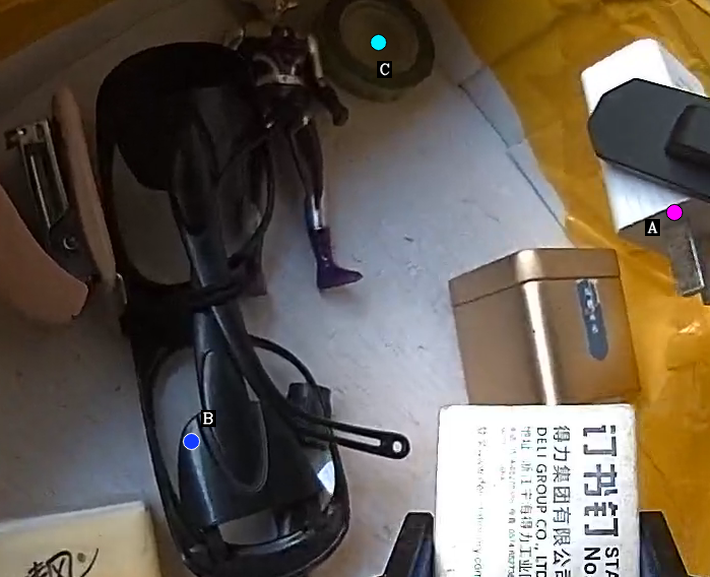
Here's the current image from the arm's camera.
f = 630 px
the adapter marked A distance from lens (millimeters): 102
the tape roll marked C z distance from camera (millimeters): 224
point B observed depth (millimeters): 148
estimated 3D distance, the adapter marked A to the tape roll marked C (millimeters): 154
